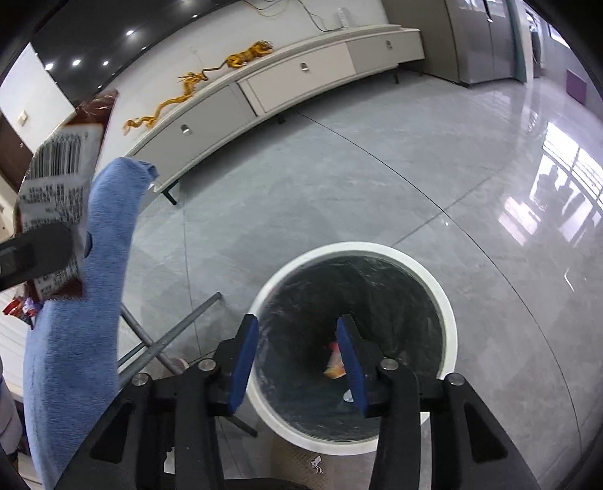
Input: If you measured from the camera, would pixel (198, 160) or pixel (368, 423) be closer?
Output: pixel (368, 423)
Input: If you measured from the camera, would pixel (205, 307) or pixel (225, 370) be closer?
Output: pixel (225, 370)
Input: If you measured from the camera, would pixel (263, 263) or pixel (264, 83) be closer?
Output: pixel (263, 263)
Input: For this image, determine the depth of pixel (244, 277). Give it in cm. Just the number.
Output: 68.5
